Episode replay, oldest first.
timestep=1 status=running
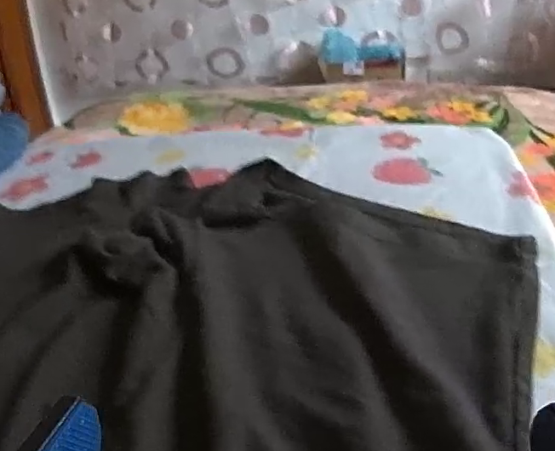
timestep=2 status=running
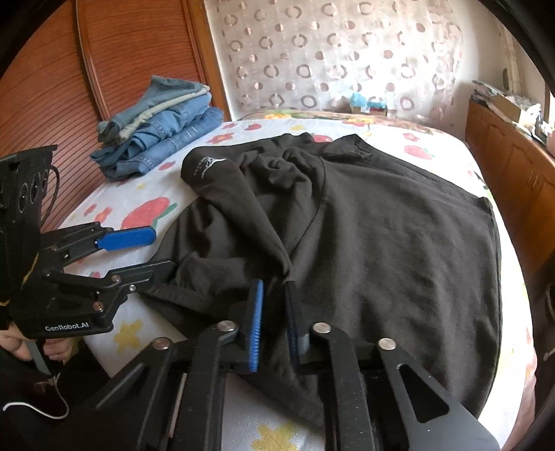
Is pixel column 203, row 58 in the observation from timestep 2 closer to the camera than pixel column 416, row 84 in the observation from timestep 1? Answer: Yep.
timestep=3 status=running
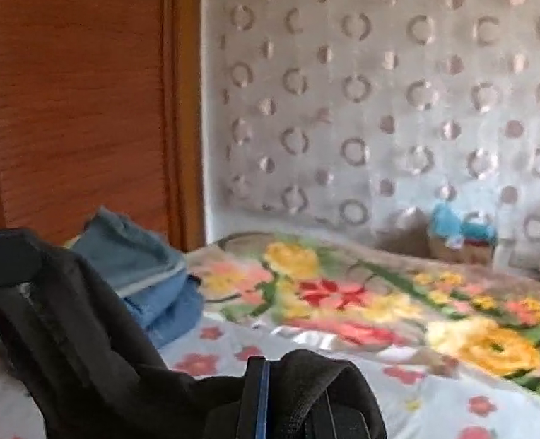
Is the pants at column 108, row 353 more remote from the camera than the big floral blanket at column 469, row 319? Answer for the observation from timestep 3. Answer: Nope.
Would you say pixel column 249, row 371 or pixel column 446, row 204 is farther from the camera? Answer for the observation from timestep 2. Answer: pixel column 446, row 204
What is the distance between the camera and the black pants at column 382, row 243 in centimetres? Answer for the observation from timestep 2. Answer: 14.1
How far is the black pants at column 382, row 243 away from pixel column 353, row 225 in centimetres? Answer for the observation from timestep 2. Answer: 2.7
